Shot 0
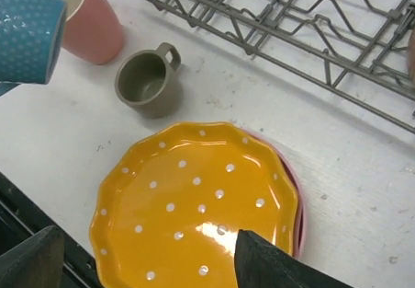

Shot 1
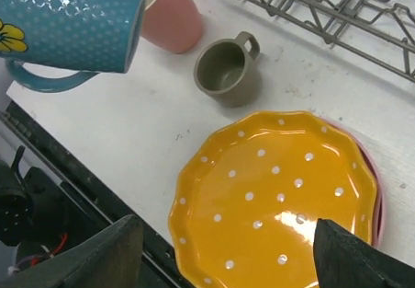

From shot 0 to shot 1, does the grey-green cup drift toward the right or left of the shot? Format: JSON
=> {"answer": "right"}
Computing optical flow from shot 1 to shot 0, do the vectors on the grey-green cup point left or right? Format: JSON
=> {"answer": "left"}
